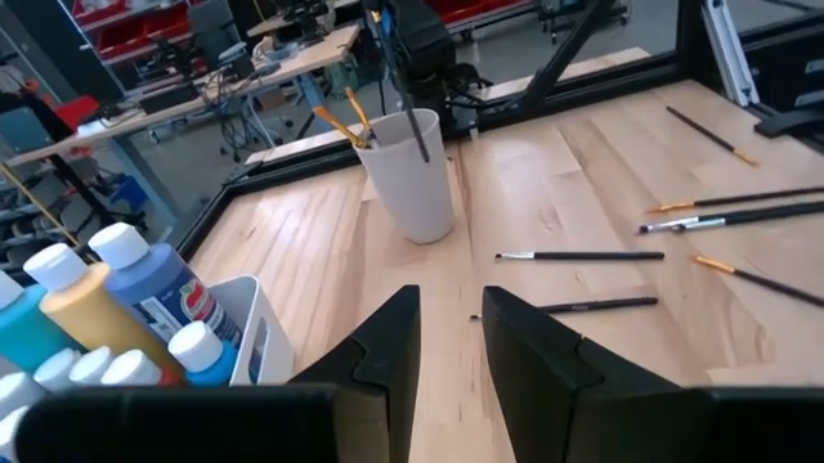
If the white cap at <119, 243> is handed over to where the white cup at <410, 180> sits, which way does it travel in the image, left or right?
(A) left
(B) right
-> B
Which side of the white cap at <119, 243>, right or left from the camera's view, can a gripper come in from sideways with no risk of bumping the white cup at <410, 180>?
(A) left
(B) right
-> A
